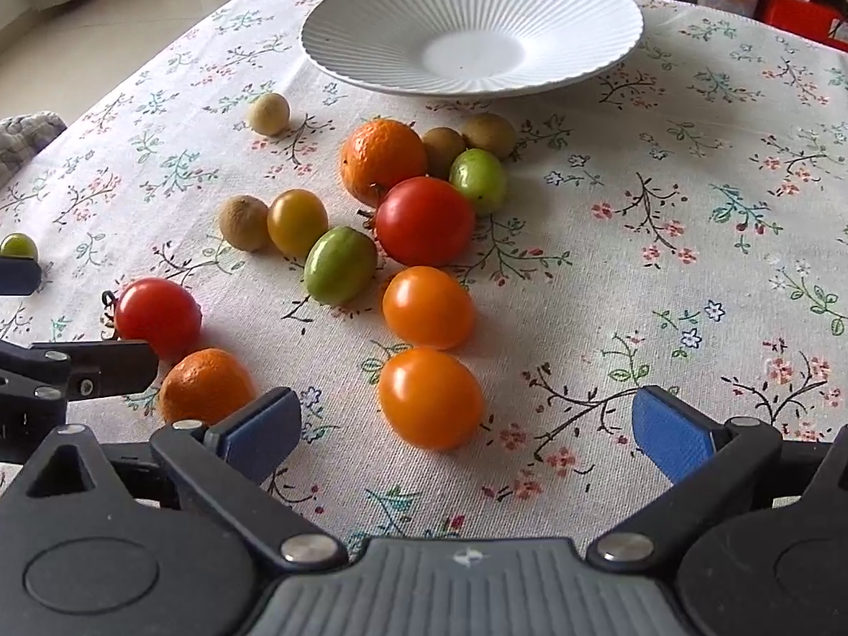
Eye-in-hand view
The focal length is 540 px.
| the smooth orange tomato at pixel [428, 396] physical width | 31 mm |
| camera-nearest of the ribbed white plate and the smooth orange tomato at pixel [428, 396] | the smooth orange tomato |
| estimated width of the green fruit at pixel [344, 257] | 27 mm |
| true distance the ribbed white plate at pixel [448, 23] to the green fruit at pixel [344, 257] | 220 mm |
